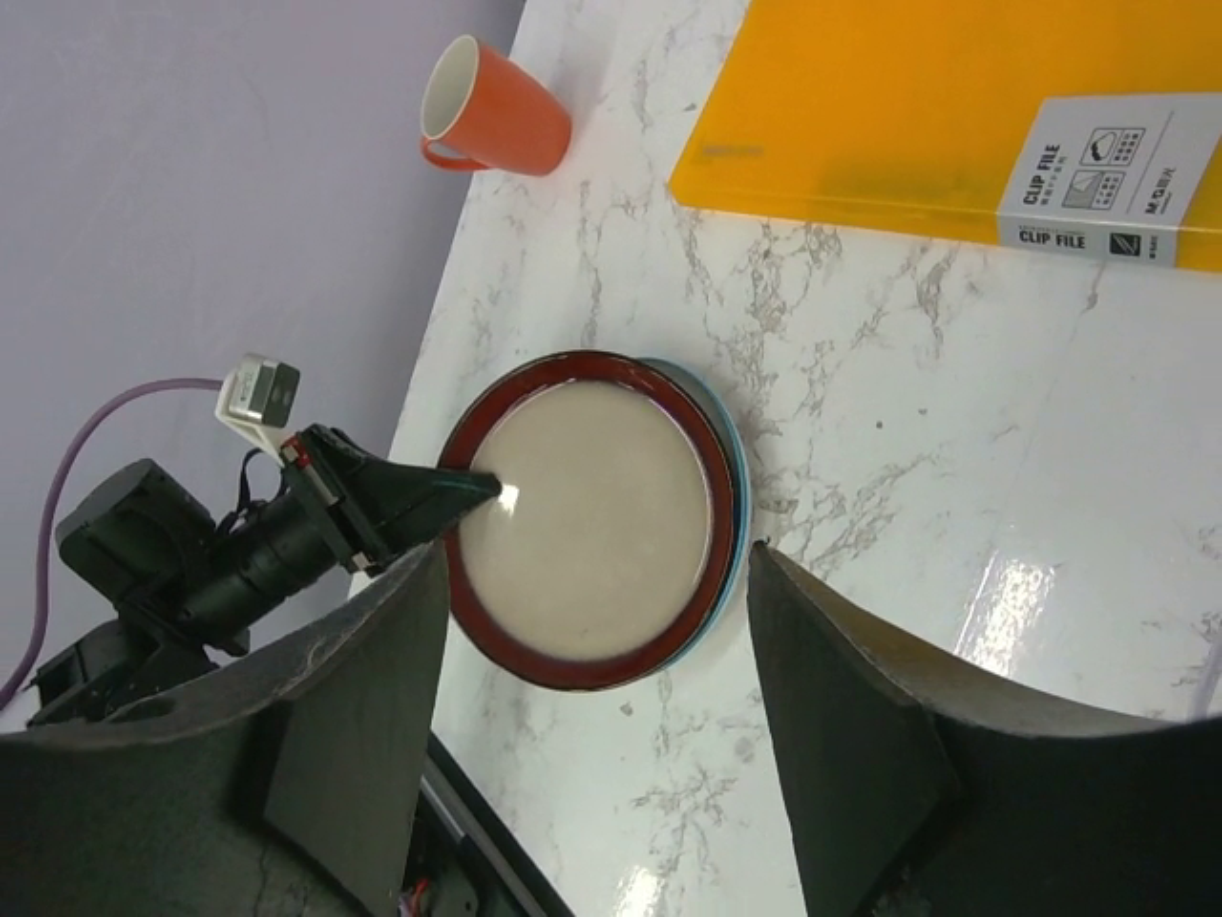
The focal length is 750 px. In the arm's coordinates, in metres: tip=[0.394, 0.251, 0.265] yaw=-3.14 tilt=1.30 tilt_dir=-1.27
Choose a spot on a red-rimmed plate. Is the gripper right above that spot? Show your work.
Red-rimmed plate: at (554, 371)
Going straight down, the gripper lands at: (1025, 628)
Offset right in the picture ≈ -0.235 m
Offset up in the picture ≈ 0.175 m
Picture right, in the arm's axes = (cos(yaw), sin(yaw)) = (cos(-3.14), sin(-3.14)) = (-1.000, -0.002)
Picture up, in the arm's axes = (-sin(yaw), cos(yaw)) = (0.002, -1.000)
Move = offset right * picture right + offset up * picture up = -0.235 * (-1.000, -0.002) + 0.175 * (0.002, -1.000) = (0.235, -0.175) m
New position = tip + move = (0.394, 0.251) + (0.235, -0.175) = (0.629, 0.076) m
Length of the move = sqrt(0.235^2 + (-0.175)^2) = 0.293 m
Lined up (within 0.02 m)? 0.293 >= 0.02, so no
